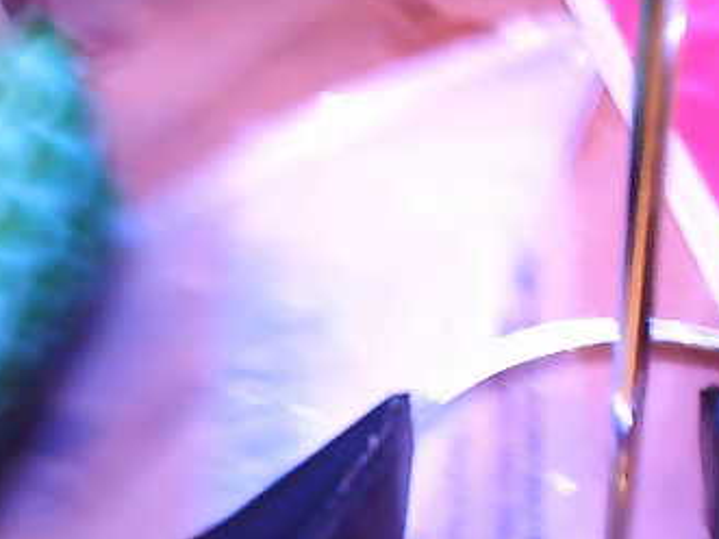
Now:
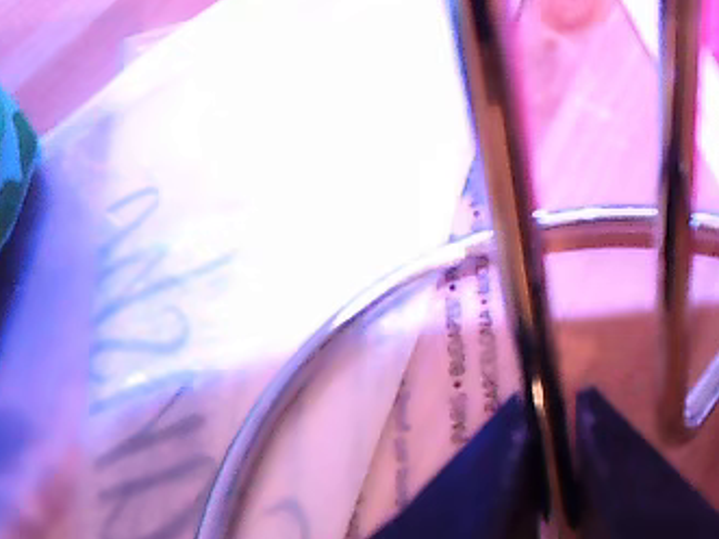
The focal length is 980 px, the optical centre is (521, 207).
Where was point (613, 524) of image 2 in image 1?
on the gripper
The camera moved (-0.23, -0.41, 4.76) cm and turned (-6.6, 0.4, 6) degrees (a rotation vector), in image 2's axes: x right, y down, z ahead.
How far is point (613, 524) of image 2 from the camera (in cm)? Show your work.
Same point in image 1: it moves with the camera, so can't triangulate
Depth by eye ~ 9.5 cm
